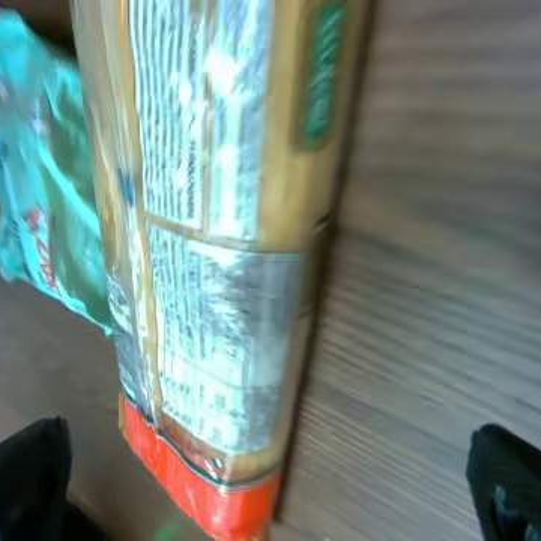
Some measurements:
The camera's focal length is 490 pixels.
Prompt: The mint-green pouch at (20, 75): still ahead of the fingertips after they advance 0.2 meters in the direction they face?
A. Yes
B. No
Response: B

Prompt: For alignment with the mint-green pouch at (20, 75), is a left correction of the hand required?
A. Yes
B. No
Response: A

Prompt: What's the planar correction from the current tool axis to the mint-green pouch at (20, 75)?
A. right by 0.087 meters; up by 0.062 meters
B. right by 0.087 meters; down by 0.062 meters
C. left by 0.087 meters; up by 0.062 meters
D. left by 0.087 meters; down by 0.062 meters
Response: C

